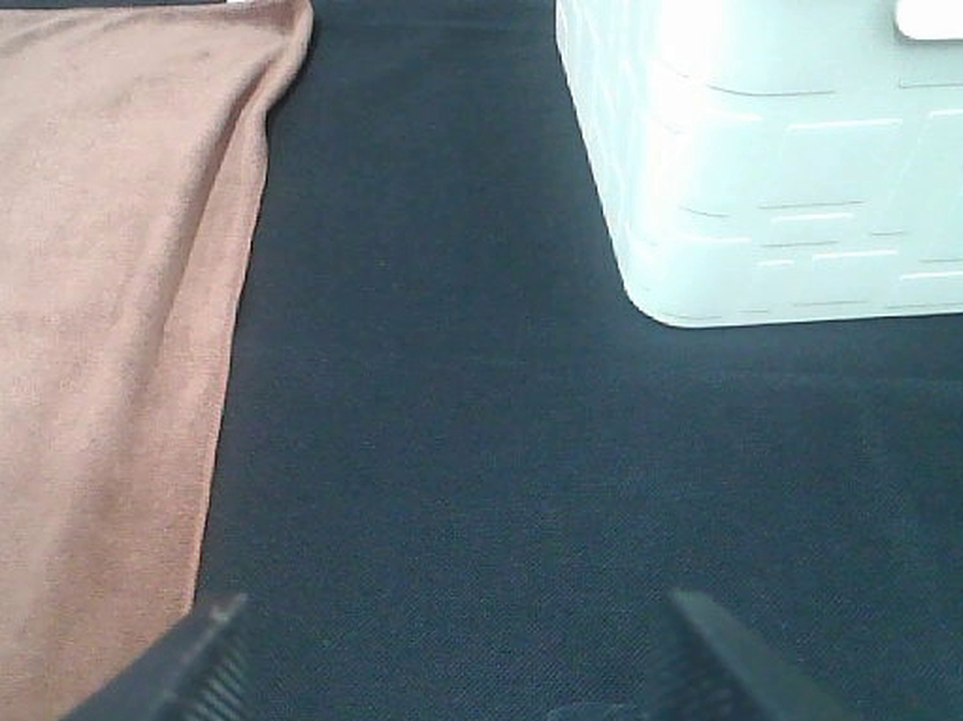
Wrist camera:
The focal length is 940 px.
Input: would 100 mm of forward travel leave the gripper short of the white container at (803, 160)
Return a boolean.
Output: True
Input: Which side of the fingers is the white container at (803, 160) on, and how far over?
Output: 137 mm to the right.
